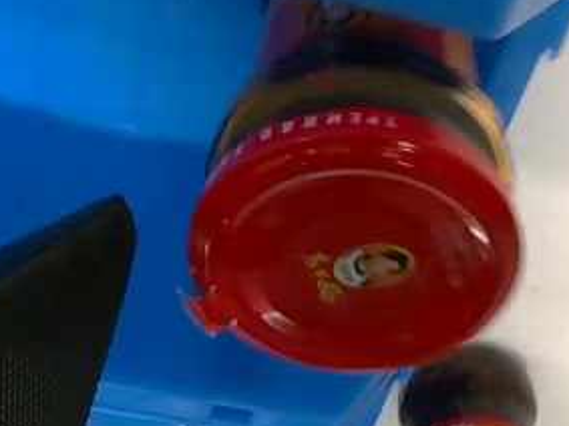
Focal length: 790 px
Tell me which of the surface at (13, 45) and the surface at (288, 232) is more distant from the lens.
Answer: the surface at (13, 45)
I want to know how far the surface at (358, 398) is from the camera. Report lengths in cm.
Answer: ~24.4 cm
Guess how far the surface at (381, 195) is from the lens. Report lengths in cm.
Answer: ~14.2 cm
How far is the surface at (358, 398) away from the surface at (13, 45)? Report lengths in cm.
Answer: ~17.2 cm
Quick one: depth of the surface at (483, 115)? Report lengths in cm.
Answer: ~15.4 cm
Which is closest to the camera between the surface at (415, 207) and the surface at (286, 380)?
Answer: the surface at (415, 207)
